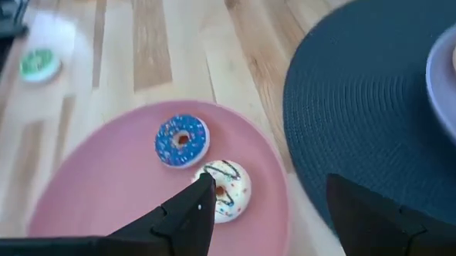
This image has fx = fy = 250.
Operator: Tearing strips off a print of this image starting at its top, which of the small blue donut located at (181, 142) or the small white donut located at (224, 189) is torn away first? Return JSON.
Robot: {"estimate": "the small blue donut"}
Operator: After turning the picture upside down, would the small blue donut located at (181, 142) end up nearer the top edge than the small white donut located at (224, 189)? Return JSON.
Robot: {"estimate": "no"}
